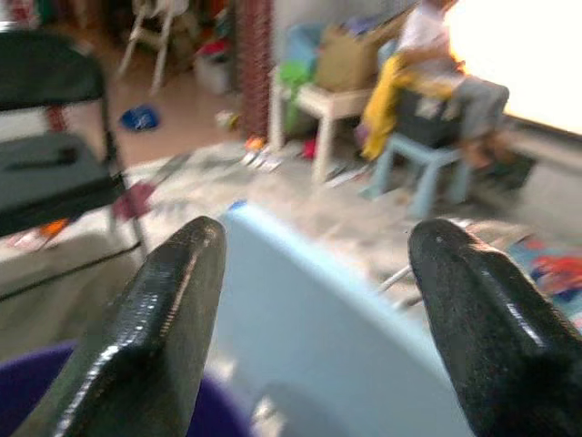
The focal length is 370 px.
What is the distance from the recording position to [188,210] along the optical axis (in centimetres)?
147.6

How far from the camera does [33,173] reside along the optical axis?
889 mm

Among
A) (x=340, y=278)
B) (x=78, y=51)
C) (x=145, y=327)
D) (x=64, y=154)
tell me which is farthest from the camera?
(x=64, y=154)

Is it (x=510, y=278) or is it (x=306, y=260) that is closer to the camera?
(x=510, y=278)

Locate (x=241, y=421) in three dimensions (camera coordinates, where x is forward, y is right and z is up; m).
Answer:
(0.248, -0.033, -0.140)

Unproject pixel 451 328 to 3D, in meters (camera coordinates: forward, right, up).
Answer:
(0.077, 0.034, -0.024)

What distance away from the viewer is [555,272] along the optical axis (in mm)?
1008

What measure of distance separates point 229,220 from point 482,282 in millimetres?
345

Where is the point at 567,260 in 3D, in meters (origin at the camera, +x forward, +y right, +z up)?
(1.021, 0.766, -0.133)

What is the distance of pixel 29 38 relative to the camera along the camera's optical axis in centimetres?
72.6

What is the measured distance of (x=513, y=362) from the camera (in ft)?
0.193

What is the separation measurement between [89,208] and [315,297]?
757 mm

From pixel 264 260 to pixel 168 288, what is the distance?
0.303 metres

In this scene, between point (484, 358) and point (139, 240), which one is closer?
point (484, 358)

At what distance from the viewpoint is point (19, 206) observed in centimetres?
80.4

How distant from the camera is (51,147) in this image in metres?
0.994

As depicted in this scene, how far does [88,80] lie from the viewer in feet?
2.657

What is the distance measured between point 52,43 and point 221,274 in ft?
2.857

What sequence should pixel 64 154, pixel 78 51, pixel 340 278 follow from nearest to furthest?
pixel 340 278 → pixel 78 51 → pixel 64 154

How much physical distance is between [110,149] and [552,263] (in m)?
1.208

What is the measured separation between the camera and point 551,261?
3.384ft

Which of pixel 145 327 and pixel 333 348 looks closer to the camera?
pixel 145 327
